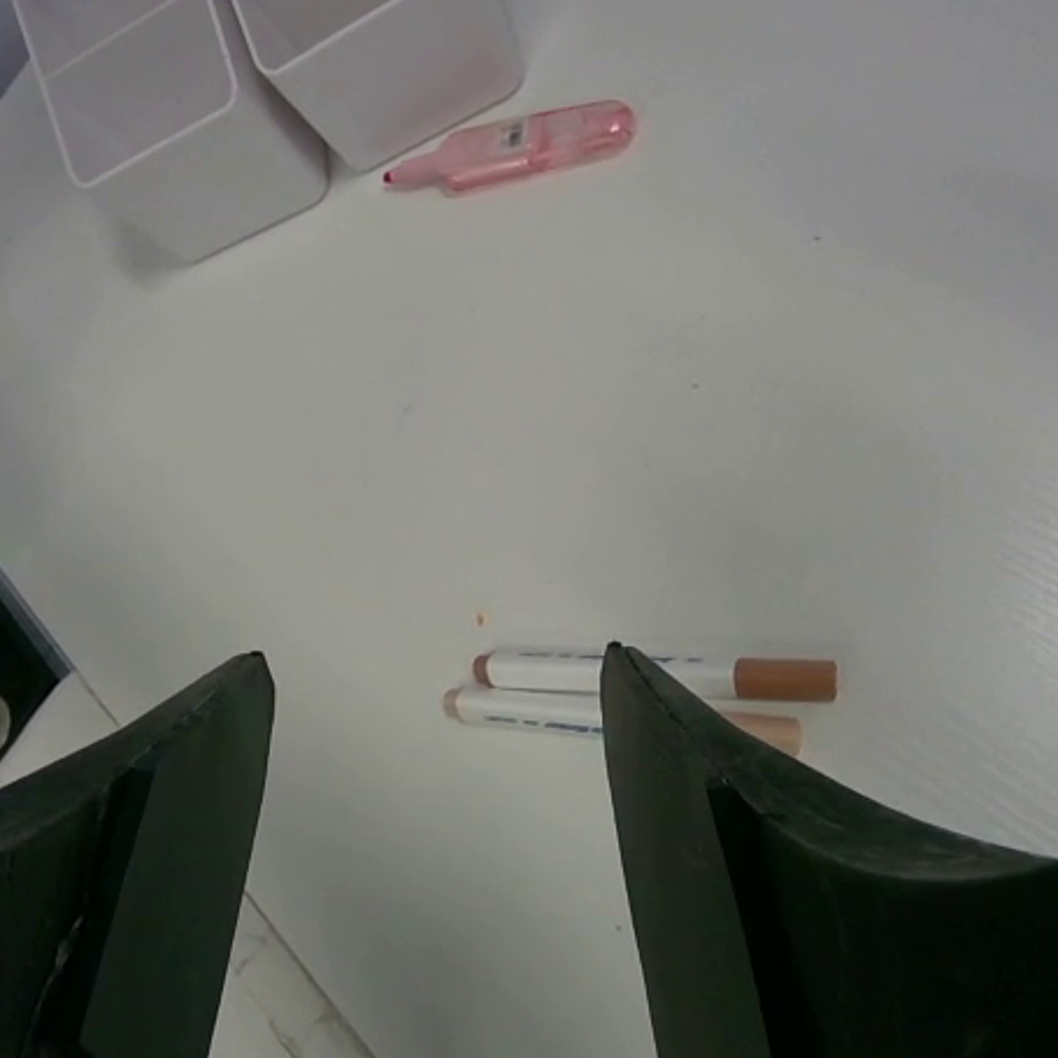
* **the pink marker located at (491, 154) span across:** 1.0 inches.
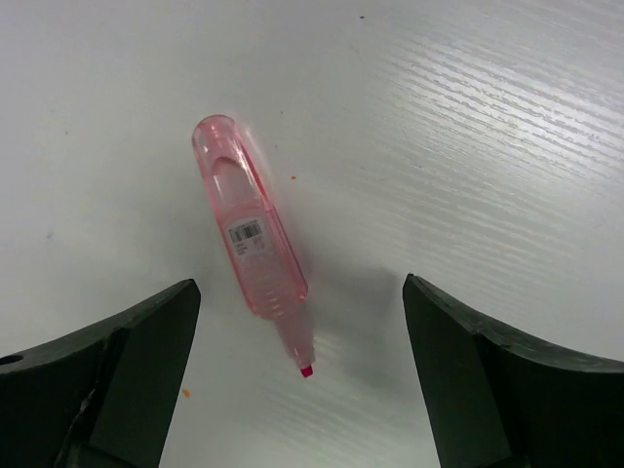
* **the pink highlighter located at (269, 275) span across:** 1.1 inches.
